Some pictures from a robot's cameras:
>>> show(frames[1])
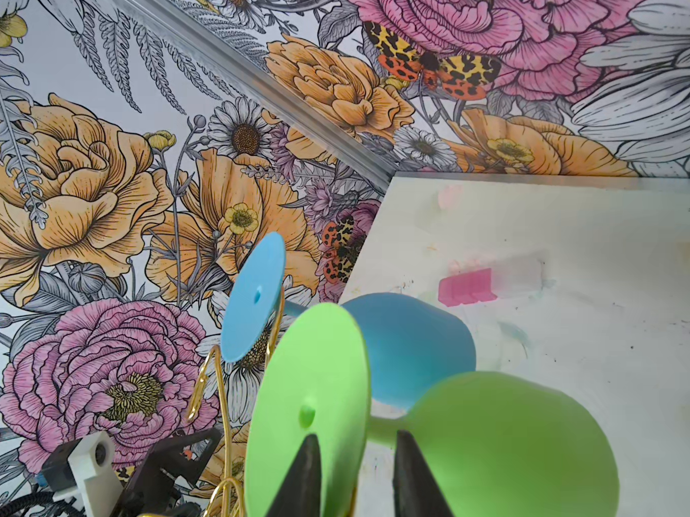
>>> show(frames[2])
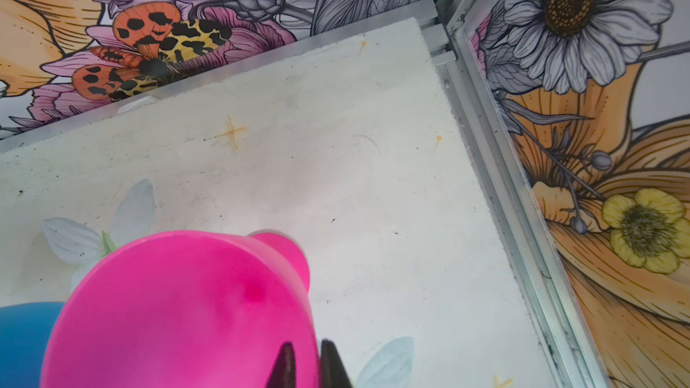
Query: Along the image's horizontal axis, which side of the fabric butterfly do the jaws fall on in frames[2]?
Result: Right.
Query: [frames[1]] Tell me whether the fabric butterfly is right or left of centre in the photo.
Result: Right.
